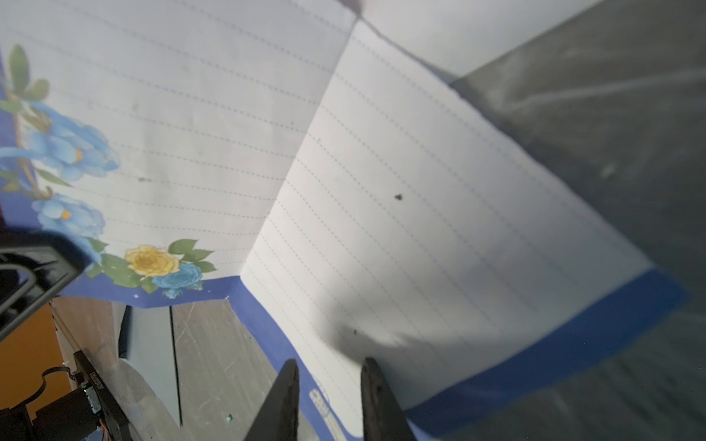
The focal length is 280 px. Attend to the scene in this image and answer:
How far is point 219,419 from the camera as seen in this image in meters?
0.18

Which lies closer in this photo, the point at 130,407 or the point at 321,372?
the point at 321,372

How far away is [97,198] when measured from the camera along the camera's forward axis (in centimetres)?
8.3

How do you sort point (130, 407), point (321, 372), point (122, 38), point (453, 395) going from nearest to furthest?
point (122, 38)
point (453, 395)
point (321, 372)
point (130, 407)

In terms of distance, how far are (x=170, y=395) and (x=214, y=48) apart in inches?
10.18

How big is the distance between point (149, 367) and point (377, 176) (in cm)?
27.6

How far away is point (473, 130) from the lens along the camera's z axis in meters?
0.07

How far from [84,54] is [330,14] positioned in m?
0.06

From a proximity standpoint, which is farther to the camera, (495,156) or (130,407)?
(130,407)

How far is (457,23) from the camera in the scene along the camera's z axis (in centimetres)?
6.3

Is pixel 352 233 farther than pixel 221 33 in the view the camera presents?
Yes

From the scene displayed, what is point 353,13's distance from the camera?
7.2 centimetres

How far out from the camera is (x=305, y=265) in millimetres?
105

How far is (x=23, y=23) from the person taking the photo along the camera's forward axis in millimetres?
54

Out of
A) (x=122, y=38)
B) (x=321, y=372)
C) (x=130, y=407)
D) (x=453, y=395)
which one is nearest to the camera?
(x=122, y=38)

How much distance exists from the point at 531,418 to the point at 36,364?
0.90 meters

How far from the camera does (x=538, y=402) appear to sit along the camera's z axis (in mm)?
73

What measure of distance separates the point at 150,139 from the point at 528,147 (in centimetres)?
9.7

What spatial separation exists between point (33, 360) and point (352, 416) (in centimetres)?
83.7

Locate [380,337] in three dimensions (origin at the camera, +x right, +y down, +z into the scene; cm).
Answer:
(0.8, 3.6, 9.4)

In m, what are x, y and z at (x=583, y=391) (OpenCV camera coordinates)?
(0.051, 0.035, 0.067)

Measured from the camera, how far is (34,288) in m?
0.09

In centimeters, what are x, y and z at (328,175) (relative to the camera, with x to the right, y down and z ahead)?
(-0.8, -1.4, 8.9)
